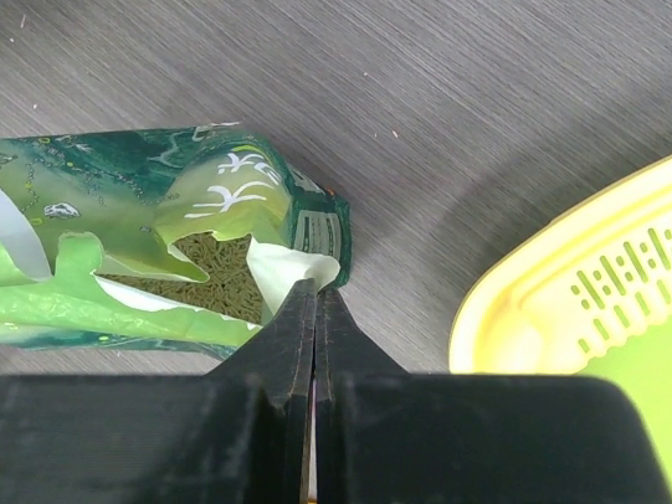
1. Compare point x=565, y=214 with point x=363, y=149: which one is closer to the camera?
Point x=565, y=214.
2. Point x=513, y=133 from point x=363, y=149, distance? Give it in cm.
10.5 centimetres.
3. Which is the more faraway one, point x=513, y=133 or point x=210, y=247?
Point x=513, y=133.
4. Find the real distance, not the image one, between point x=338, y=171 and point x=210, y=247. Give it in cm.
20.2 centimetres.
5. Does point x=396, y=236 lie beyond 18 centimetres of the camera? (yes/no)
Yes.
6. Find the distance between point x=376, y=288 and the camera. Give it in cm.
36.0 centimetres.
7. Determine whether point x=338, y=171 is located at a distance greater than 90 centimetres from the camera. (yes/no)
No.
